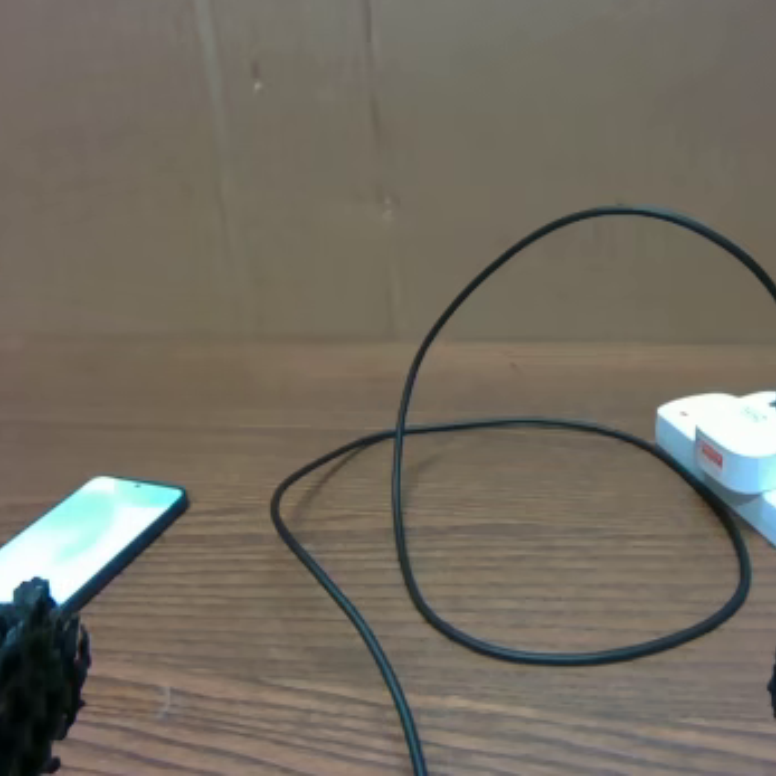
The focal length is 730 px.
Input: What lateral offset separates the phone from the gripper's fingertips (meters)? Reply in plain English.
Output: 0.206 metres to the left, roughly.
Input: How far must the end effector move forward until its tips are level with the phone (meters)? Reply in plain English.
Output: Around 0.251 metres to go.
